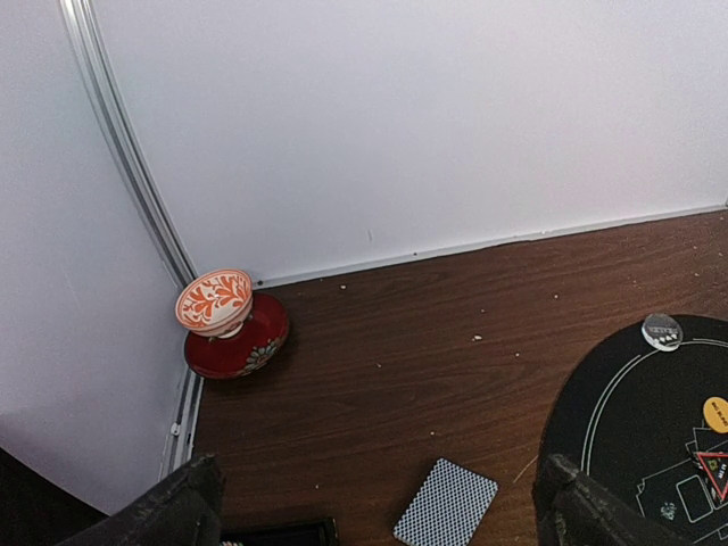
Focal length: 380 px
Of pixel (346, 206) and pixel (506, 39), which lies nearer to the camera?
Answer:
pixel (506, 39)
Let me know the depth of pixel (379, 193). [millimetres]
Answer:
553
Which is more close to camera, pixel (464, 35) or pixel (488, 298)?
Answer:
pixel (464, 35)
